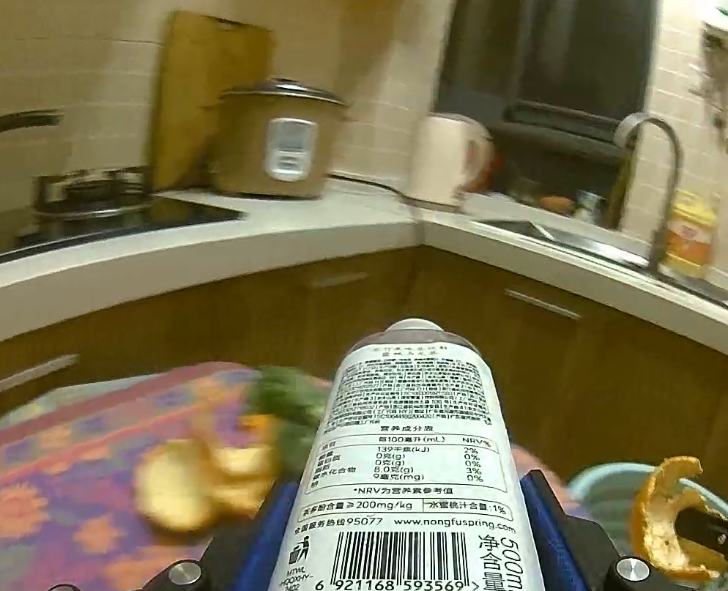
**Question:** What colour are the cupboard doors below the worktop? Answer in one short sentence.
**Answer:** The cupboard doors are brown.

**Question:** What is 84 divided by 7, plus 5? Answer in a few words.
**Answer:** It makes 17

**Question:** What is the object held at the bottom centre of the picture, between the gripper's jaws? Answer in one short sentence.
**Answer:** It is a bottle with a printed label.

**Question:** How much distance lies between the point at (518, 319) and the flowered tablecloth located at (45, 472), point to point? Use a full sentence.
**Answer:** Going straight from the point at (518, 319) to the flowered tablecloth located at (45, 472) covers 77.3 cm.

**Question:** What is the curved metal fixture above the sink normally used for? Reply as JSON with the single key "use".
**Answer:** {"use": "supplying running water to the sink"}

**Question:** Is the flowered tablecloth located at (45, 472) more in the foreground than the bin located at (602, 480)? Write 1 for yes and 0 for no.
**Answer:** 1

